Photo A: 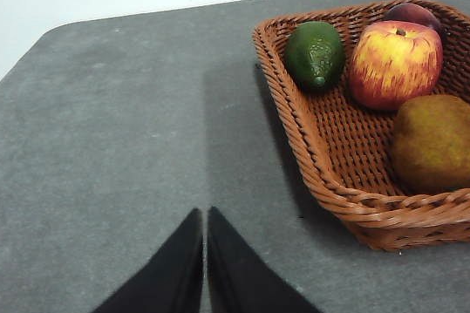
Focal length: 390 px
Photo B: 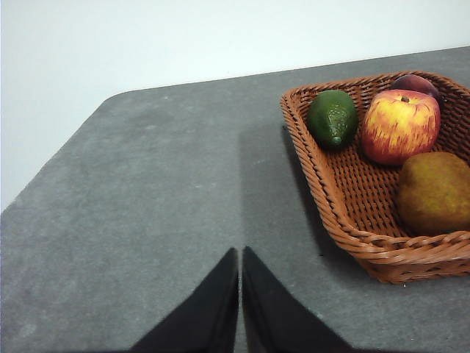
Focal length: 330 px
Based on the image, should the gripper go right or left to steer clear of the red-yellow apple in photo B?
Left.
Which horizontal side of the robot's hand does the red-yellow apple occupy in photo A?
Right.
